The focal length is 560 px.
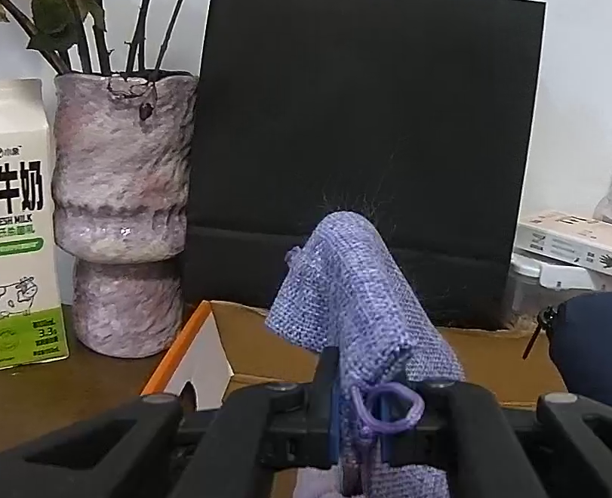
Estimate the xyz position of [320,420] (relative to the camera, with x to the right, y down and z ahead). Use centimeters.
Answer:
(0.2, 3.1, 9.8)

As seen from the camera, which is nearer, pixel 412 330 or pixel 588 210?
pixel 412 330

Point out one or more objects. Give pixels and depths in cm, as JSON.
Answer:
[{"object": "milk carton", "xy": [11, 223], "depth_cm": 39.8}, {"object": "purple woven drawstring pouch", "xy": [363, 313], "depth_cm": 13.2}, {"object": "open cardboard box", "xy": [250, 344], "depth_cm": 44.3}, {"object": "black paper bag", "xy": [370, 139], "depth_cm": 40.3}]

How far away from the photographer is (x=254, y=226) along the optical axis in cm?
42.9

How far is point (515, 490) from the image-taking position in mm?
65

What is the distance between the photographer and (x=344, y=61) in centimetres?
39.0

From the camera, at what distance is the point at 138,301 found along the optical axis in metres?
0.461

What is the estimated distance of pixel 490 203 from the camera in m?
0.401

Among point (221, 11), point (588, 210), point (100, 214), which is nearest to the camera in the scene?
point (221, 11)

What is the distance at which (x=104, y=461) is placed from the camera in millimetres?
74

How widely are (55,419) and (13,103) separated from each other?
0.243 metres

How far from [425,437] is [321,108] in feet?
1.090

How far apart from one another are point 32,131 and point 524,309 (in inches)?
16.42

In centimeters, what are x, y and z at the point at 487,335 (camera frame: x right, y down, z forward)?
(14.1, 6.9, 42.1)

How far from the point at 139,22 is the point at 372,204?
218 millimetres

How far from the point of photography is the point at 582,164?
1.636ft

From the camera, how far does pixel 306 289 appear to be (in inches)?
6.63

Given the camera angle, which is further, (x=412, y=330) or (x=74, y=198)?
(x=74, y=198)
